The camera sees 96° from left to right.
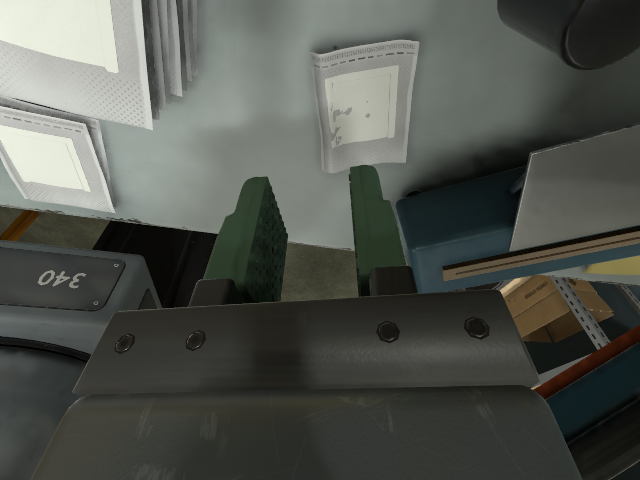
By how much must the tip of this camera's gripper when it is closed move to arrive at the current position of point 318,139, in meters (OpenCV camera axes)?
(0.001, -0.066, 0.105)

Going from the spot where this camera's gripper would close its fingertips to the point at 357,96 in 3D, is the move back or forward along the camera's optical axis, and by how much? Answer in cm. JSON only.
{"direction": "forward", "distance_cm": 7.5}

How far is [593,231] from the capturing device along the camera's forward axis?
219mm

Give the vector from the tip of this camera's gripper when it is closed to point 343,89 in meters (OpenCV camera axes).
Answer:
(0.018, -0.089, 0.070)

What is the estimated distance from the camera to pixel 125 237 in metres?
0.646

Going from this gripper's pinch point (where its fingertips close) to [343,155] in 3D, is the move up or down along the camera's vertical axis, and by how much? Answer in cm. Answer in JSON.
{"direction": "up", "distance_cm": 5.4}

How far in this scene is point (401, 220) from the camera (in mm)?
258

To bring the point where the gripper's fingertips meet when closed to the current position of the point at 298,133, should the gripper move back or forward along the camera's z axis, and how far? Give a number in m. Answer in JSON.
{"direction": "forward", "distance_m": 0.101}

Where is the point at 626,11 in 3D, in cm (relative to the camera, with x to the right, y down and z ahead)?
(8.5, -6.4, 8.1)

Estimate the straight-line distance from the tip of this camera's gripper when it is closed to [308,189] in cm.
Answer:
14.7

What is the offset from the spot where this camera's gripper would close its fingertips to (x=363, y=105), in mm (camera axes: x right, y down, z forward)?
(34, -82, 80)

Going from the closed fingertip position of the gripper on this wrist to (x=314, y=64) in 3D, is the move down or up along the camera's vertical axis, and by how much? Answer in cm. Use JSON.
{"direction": "up", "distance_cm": 9.9}

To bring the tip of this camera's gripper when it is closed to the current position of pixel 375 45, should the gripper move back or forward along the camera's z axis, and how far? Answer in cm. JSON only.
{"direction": "forward", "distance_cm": 5.3}

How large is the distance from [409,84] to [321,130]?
0.228 feet

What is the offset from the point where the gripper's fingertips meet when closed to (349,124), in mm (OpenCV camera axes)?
(25, -72, 90)

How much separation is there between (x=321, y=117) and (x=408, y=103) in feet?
0.211

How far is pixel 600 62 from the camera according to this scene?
0.092 metres

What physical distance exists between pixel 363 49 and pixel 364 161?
0.269 feet

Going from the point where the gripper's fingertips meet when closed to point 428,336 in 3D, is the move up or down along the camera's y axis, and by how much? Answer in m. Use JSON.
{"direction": "down", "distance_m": 0.035}

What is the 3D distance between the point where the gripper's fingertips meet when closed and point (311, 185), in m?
0.144
